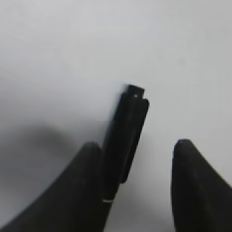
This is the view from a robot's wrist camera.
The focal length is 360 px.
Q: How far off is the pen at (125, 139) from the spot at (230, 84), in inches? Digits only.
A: 2.3
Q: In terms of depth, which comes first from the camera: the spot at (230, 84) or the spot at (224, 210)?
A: spot at (224, 210)
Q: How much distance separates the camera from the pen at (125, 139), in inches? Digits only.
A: 6.1
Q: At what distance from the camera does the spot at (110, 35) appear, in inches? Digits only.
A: 6.1
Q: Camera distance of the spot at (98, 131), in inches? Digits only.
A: 6.3
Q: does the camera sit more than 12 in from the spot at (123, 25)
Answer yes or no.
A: No
